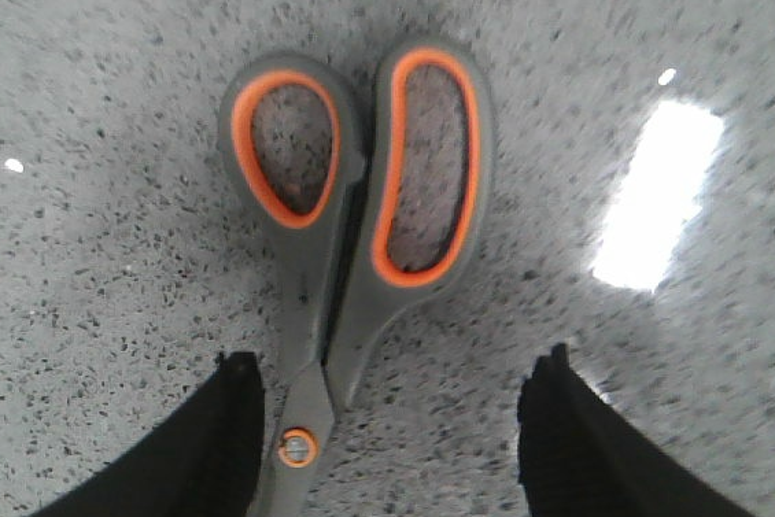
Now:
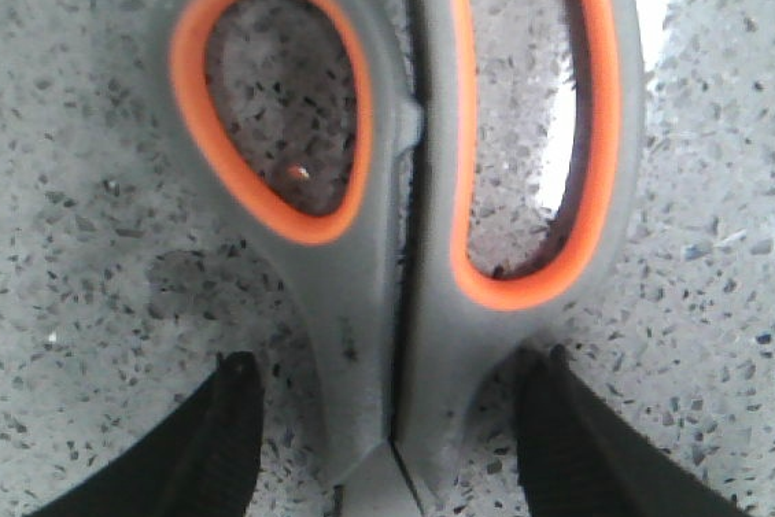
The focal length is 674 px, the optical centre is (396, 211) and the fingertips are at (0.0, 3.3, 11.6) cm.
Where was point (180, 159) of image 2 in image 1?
[227, 167]
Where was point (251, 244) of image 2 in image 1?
[259, 227]
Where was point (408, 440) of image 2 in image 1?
[332, 363]
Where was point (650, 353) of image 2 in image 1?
[497, 337]
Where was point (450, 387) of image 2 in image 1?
[361, 330]
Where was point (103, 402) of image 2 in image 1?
[150, 314]
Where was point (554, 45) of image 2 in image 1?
[454, 139]
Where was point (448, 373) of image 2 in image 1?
[361, 321]
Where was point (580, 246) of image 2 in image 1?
[450, 254]
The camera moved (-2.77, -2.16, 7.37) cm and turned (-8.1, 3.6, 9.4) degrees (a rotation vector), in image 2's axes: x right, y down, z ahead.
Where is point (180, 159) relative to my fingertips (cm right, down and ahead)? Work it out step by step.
Match in image 1: (227, 167)
Lens distortion: small
Corrected for the turn = (227, 167) rotated by (8.1, -3.6, -9.4) degrees = (165, 102)
Shift in y = 102 - 159 = -57 px
Pixels from centre = 102 - 211 = -109 px
Depth = (focal length · move down - pixels from centre · move ahead) / shift = (674 · (-2.16) - (-109) · 7.37) / (-57) = (-1455.84 - (-803.33)) / (-57) = -652.51 / (-57) = 11.4 cm
Right of the camera = (x - centre x) · depth / focal length = (180 - 396) · 11.4 / 674 = -3.7 cm
Down from the camera = (y - centre y) · depth / focal length = (159 - 211) · 11.4 / 674 = -0.9 cm
Offset = (right, down, depth) - fingertips = (-3.7, -0.9, 11.4) - (0.0, 3.3, 11.6) = (-3.7, -4.2, -0.2) cm
Between the fingers? no
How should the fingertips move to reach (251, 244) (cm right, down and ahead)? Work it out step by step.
Match in image 1: (259, 227)
Lens distortion: small
Corrected for the turn = (259, 227) rotated by (8.1, -3.6, -9.4) degrees = (210, 157)
Shift in y = 157 - 244 = -87 px
Pixels from centre = 157 - 211 = -54 px
Depth = (focal length · move down - pixels from centre · move ahead) / shift = (674 · (-2.16) - (-54) · 7.37) / (-87) = (-1455.84 - (-397.98)) / (-87) = -1057.86 / (-87) = 12.2 cm
Right of the camera = (x - centre x) · depth / focal length = (251 - 396) · 12.2 / 674 = -2.6 cm
Down from the camera = (y - centre y) · depth / focal length = (244 - 211) · 12.2 / 674 = 0.6 cm
Offset = (right, down, depth) - fingertips = (-2.6, 0.6, 12.2) - (0.0, 3.3, 11.6) = (-2.6, -2.7, 0.6) cm
Between the fingers? no
